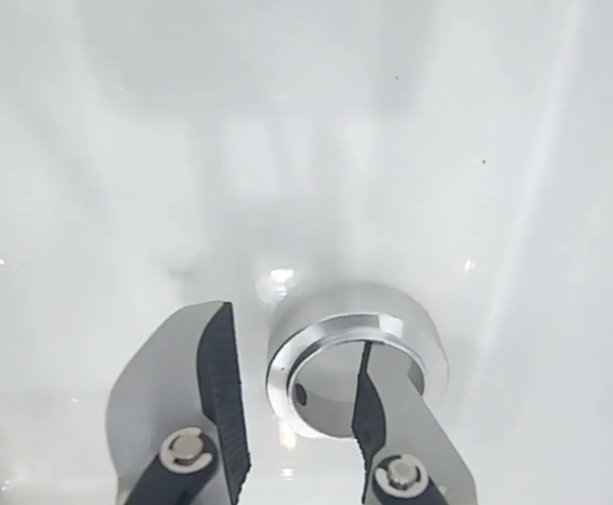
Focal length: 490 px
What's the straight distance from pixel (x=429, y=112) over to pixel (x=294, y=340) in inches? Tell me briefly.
About 2.4 inches apart.
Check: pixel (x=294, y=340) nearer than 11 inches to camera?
Yes.
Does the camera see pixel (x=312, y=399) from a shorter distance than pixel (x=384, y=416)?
No.
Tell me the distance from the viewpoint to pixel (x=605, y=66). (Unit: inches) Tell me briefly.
Estimated at 4.3 inches.
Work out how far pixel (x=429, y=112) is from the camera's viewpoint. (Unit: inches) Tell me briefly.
4.4 inches.
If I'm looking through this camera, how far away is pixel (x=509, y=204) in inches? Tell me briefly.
About 4.7 inches.
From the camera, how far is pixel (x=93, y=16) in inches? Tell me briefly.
Somewhere near 4.0 inches.
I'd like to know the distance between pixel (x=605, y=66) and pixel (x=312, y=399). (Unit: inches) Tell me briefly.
Close to 4.1 inches.
